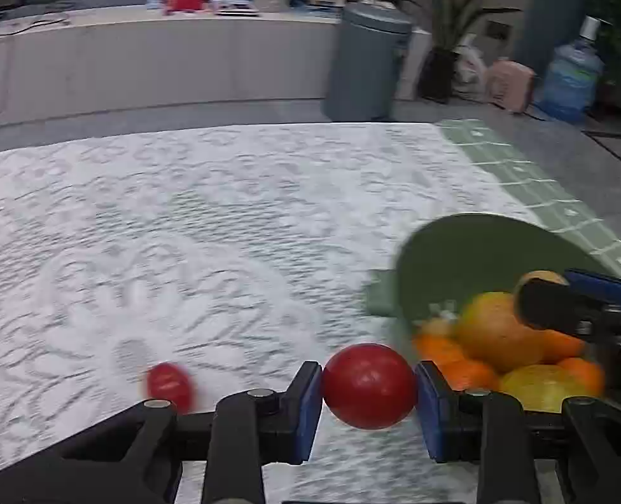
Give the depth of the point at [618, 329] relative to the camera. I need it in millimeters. 129 millimeters
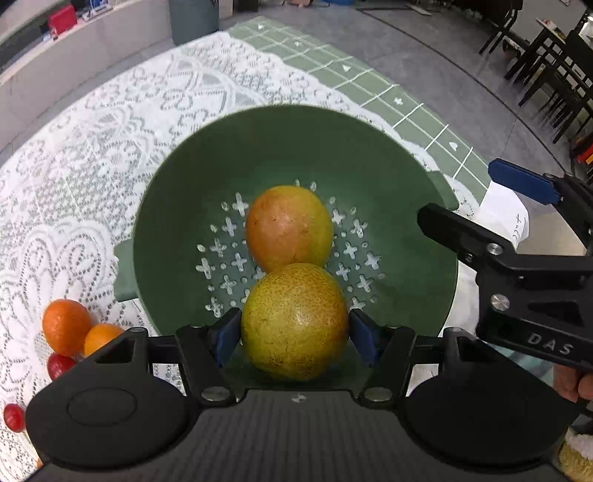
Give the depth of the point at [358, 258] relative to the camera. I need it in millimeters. 234 millimeters
